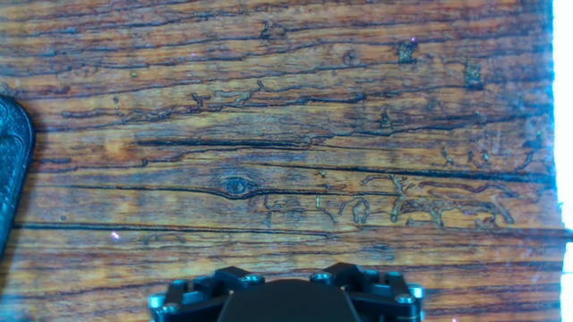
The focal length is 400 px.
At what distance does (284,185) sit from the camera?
0.45 metres

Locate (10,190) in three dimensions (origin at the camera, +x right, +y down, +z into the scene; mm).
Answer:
(-304, 26, 439)

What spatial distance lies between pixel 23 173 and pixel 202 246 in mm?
210

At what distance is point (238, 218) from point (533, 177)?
0.33 meters

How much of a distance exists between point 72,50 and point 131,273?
0.26m

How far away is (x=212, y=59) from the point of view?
0.45 m

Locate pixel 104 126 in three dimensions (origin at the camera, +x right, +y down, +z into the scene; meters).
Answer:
(-0.206, -0.045, 0.451)

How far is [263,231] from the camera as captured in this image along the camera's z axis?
0.46 meters

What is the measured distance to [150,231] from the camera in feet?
1.49

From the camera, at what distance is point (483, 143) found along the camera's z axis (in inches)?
17.88

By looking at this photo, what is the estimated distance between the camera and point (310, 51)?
0.45m

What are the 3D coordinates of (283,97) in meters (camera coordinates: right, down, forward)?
(-0.008, -0.077, 0.452)

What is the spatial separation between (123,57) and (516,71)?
0.44 metres

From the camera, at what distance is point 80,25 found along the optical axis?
0.45 m

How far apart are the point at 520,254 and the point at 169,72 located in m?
0.44

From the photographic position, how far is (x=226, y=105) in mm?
451

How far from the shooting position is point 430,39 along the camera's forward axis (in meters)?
0.45

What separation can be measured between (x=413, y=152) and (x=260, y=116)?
6.90 inches
